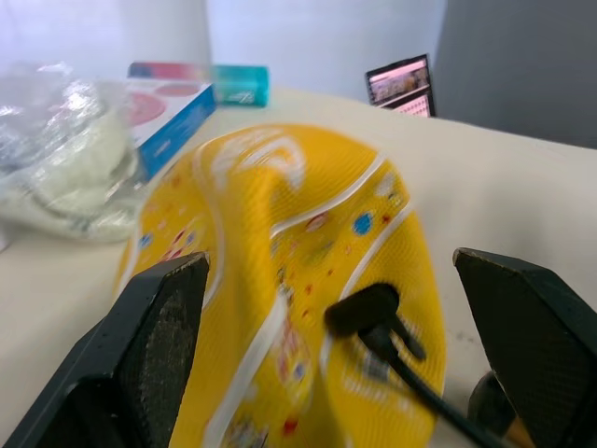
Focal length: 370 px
Input: How much distance separates the camera from the point at (509, 286)?
Output: 3.1 in
Input: Which is farther out, the point at (176, 285) or the point at (118, 132)?
Output: the point at (118, 132)
Input: How far from the camera would you say the point at (149, 291) is?
Output: 2.7 in
Input: The point at (515, 282) is it farther from camera than the point at (329, 175)? Return a boolean.
Output: false
Input: Please tell me the depth of the point at (136, 314) as seen from the camera.
Output: 2.5 in
